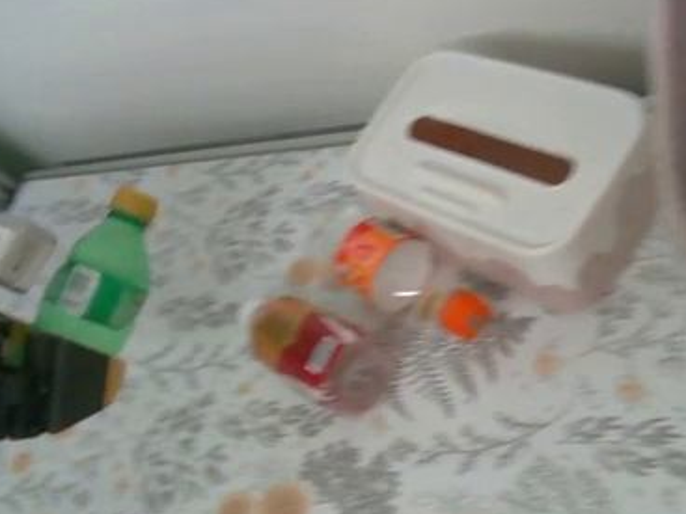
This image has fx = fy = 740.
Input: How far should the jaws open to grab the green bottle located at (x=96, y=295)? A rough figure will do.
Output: roughly 54 mm
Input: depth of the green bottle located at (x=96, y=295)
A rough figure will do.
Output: Looks like 476 mm.
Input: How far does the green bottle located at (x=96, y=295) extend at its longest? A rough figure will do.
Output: Approximately 110 mm.
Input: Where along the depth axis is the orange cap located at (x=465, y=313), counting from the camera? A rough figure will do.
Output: That's 479 mm.
